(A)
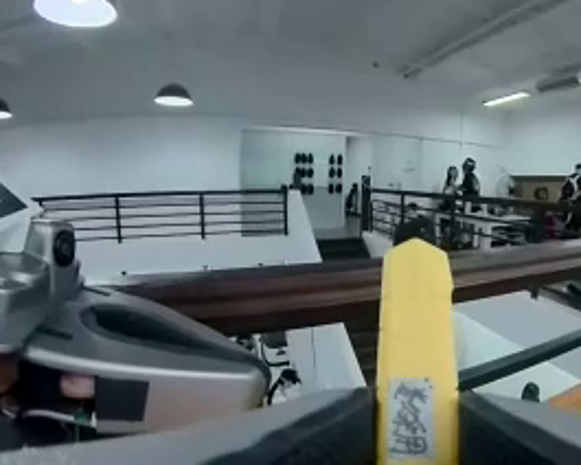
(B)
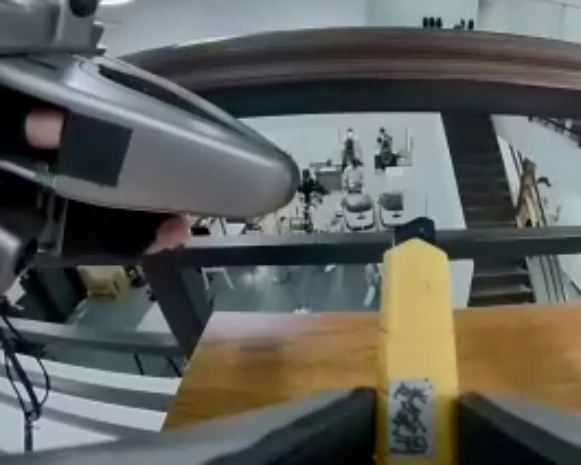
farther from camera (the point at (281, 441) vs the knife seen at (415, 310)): knife seen at (415, 310)
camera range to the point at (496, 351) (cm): 21.6
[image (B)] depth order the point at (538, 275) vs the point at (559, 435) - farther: point at (538, 275)
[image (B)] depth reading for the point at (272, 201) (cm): 12.5
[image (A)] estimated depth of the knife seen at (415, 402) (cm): 10.1
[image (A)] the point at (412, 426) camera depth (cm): 9.8
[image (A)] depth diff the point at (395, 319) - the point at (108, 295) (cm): -7.3
